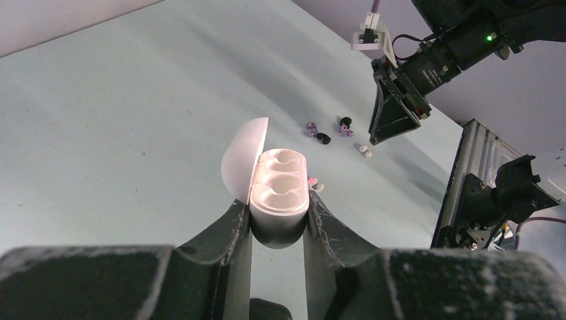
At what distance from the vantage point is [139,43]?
1.676ft

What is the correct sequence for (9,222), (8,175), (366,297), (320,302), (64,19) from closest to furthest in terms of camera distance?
1. (366,297)
2. (320,302)
3. (9,222)
4. (8,175)
5. (64,19)

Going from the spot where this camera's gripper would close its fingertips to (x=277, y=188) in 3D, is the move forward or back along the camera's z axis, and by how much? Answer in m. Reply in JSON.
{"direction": "back", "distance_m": 0.031}

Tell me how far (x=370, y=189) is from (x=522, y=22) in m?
0.312

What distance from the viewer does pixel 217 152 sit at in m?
0.451

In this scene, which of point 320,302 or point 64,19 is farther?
point 64,19

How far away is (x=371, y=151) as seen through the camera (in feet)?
1.876

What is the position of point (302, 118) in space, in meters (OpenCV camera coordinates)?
(0.032, -0.081, 0.552)

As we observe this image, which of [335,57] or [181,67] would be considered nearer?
[181,67]

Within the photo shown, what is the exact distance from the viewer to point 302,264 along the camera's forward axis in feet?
1.332

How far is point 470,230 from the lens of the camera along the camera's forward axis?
533 mm

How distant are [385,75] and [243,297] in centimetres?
35.7

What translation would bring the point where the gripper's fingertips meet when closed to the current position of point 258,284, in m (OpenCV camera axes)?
(-0.033, 0.142, 0.223)

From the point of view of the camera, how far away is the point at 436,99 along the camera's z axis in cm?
78.1

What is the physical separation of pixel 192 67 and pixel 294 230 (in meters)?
0.488

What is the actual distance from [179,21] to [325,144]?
0.384 m

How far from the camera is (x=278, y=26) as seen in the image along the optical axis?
0.682 meters

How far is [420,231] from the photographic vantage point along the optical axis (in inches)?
20.17

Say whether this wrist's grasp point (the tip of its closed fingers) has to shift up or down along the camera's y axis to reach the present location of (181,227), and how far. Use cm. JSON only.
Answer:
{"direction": "down", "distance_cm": 6.9}

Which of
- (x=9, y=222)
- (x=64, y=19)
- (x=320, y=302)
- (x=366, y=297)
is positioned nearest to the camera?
(x=366, y=297)

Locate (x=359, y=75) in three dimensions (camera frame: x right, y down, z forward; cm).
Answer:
(17.9, -20.6, 69.1)

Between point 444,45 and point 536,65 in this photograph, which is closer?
point 444,45

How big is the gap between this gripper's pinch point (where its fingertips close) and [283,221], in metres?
0.041

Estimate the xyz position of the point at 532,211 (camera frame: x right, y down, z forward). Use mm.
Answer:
(399, 82, 459)

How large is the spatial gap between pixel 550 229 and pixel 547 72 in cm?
34.8

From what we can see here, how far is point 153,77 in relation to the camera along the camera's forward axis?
0.484 metres

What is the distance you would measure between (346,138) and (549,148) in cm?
56.1
